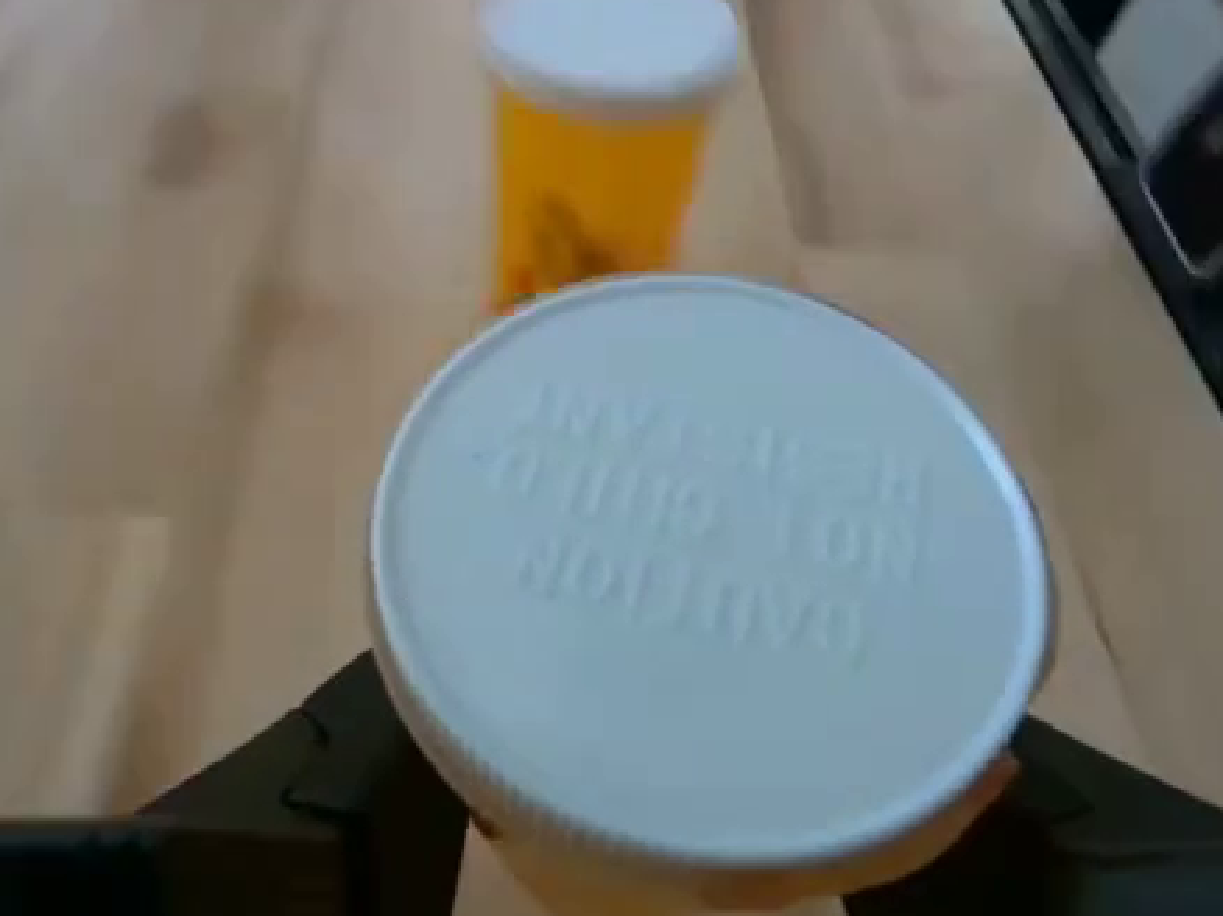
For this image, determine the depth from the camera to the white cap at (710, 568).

around 6.3cm

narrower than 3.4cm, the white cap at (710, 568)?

no

